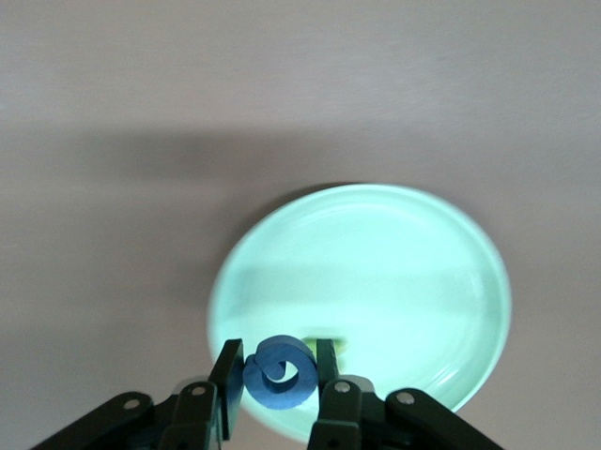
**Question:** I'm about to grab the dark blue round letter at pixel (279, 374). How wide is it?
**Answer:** 3.1 cm

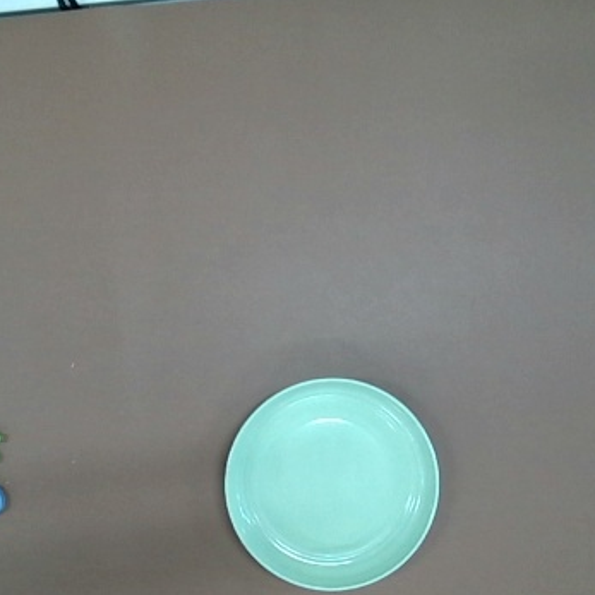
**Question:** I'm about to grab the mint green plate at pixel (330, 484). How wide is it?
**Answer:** 19.8 cm

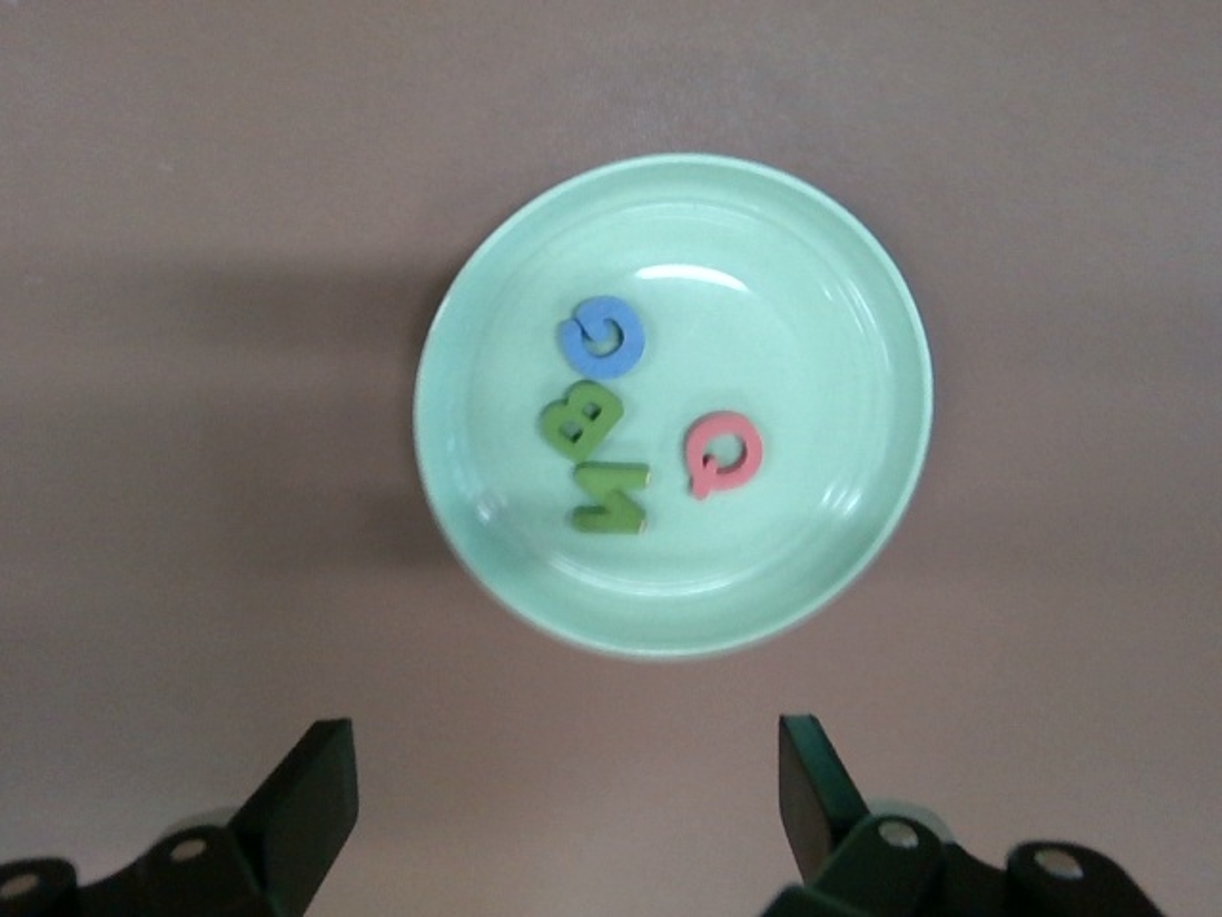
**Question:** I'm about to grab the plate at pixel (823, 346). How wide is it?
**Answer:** 19.5 cm

